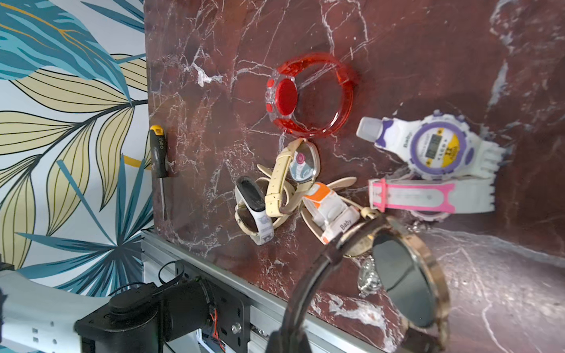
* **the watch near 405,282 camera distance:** 10.2 cm
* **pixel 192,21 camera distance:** 40.2 cm
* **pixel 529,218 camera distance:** 14.3 cm
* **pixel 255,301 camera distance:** 31.6 cm
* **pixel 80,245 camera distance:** 54.2 cm
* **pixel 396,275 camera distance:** 10.5 cm
